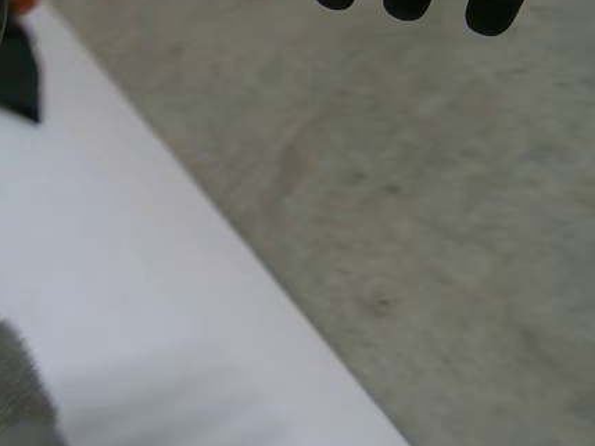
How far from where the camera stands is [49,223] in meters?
0.395

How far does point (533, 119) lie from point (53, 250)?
1.433 ft

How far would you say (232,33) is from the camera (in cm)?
67.4

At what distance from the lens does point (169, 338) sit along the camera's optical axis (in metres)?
0.401

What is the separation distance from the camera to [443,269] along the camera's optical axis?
22.04 inches

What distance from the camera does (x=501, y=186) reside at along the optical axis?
1.768ft

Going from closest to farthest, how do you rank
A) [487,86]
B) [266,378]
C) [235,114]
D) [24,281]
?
[24,281], [266,378], [487,86], [235,114]

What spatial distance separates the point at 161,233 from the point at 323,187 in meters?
0.195

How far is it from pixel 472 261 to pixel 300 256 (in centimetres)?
18.2

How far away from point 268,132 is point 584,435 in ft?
1.408

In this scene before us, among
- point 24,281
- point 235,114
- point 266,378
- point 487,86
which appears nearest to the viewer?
point 24,281

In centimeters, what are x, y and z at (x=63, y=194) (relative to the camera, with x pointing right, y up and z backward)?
(-19.5, 2.3, -43.7)

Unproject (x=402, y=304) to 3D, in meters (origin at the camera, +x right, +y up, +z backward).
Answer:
(0.106, -0.082, -0.576)

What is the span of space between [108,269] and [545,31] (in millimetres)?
448

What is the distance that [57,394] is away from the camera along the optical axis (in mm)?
290

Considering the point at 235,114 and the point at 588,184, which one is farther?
the point at 235,114

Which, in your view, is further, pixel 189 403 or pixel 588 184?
pixel 588 184

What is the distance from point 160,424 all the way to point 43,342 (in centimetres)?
8.6

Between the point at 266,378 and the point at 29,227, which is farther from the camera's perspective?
the point at 266,378

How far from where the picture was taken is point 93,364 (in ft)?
1.066

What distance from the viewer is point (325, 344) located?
59.9 cm

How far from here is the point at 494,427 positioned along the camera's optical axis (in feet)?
1.759

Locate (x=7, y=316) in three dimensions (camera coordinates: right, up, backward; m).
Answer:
(-0.167, -0.055, -0.301)
